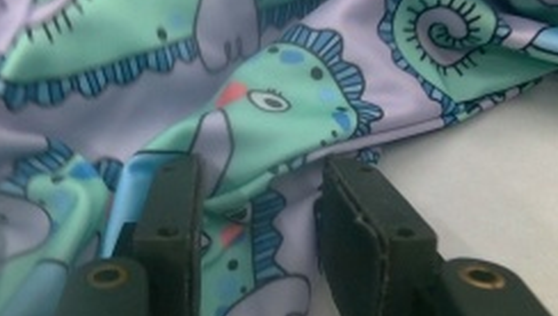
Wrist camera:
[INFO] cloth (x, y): <238, 106>
